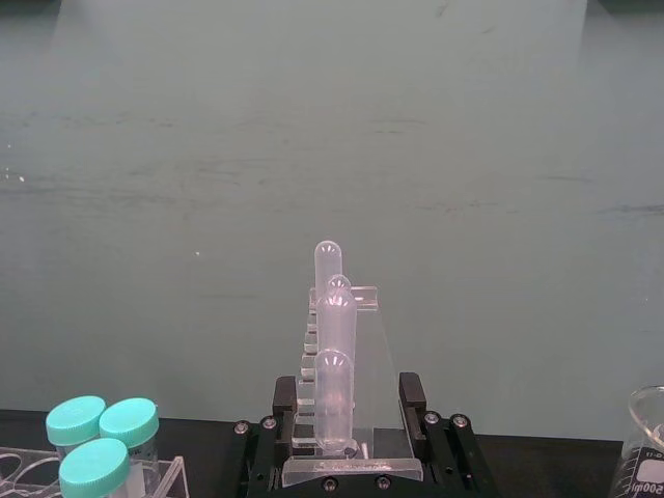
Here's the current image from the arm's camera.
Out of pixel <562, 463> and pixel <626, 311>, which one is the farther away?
I think pixel <626, 311>.

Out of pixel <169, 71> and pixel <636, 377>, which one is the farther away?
I think pixel <636, 377>.

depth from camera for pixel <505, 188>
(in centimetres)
Looks like 67.3 cm.

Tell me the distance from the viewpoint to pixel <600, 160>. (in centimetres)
Pixel <600, 160> sits about 64.6 cm away.

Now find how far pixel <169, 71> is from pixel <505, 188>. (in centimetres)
Estimated: 58.2 cm.

